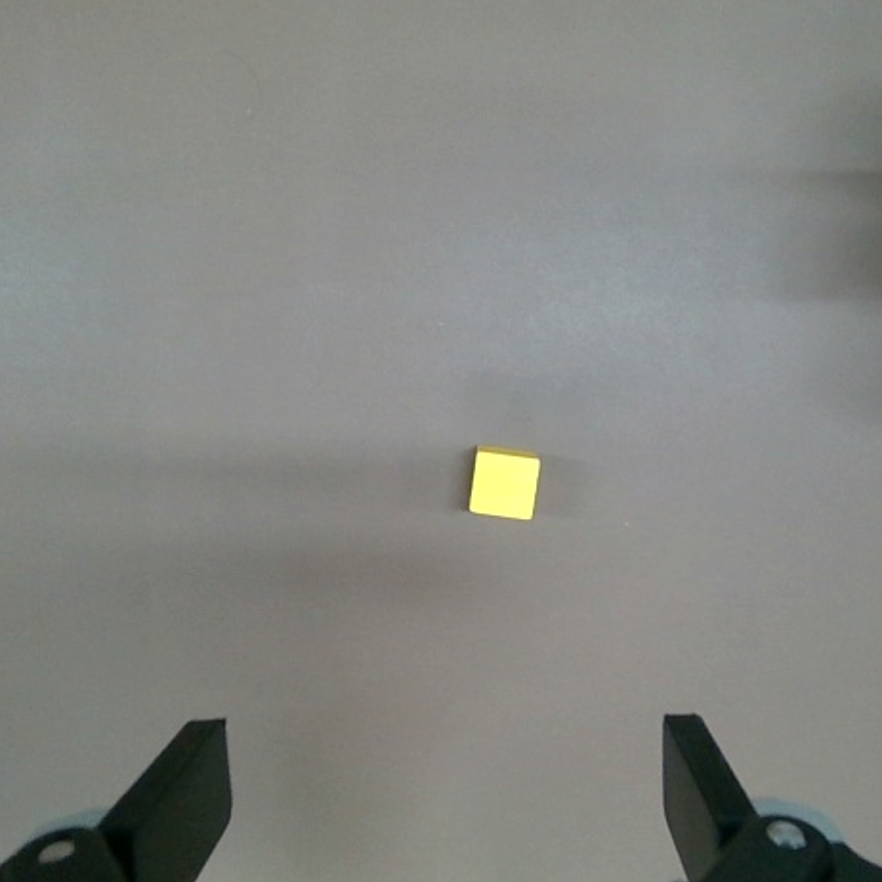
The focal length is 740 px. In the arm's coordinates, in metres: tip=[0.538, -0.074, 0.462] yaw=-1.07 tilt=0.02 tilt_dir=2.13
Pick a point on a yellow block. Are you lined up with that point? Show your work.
Yellow block: pixel (504, 472)
Where the gripper would land: (487, 474)
Gap right in the image ~ 0.013 m
Gap up in the image ~ 0.002 m
Image right, in the arm's axes = (cos(yaw), sin(yaw)) = (cos(-1.07), sin(-1.07)) = (0.480, -0.877)
Image up, in the arm's axes = (-sin(yaw), cos(yaw)) = (0.877, 0.480)
Move = gap right * image right + gap up * image up = 0.013 * (0.480, -0.877) + 0.002 * (0.877, 0.480) = (0.008, -0.010) m
Goal = tip + move = (0.538, -0.074) + (0.008, -0.010) = (0.546, -0.084) m
Length of the move = sqrt(0.008**2 + (-0.010)**2) = 0.013 m
Lined up (within 0.02 m)? 0.013 < 0.02, so yes
